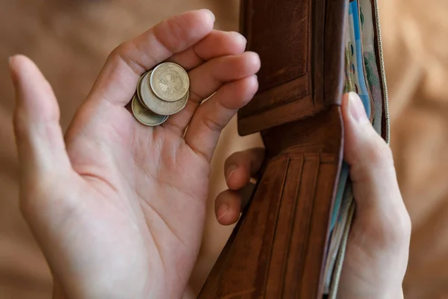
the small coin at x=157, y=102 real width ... 2 cm
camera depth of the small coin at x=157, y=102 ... 32 cm
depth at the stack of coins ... 32 cm
